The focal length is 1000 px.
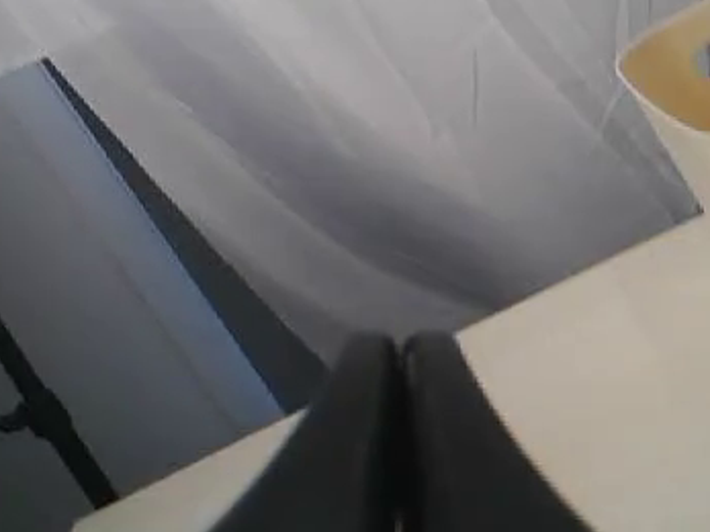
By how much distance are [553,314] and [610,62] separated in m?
0.239

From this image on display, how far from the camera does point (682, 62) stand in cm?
64.3

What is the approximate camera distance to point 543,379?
0.644 meters

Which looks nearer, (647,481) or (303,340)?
(647,481)

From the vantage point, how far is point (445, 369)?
0.106 metres

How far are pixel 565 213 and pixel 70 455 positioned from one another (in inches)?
19.05

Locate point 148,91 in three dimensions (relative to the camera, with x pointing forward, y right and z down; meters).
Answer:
(0.942, -0.194, -0.164)

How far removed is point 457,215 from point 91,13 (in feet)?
1.247

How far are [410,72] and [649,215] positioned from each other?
0.248m

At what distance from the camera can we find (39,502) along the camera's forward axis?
1.139 meters

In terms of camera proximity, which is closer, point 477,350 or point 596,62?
point 477,350

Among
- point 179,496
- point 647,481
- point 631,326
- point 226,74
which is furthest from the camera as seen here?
point 226,74

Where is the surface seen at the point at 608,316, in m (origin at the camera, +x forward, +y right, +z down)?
(0.664, 0.166, 0.032)

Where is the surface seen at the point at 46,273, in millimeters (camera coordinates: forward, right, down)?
(1140, -340, 6)

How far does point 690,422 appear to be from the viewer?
0.534 metres

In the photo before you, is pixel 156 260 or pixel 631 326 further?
pixel 156 260

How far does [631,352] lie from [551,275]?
0.331 meters

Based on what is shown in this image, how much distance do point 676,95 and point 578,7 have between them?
185mm

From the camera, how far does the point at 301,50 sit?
2.827 feet

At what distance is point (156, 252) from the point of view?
1117mm

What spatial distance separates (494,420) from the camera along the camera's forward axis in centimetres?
9.7

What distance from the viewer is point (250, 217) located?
1020 millimetres

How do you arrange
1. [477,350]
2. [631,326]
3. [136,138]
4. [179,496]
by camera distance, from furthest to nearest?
[136,138]
[179,496]
[477,350]
[631,326]
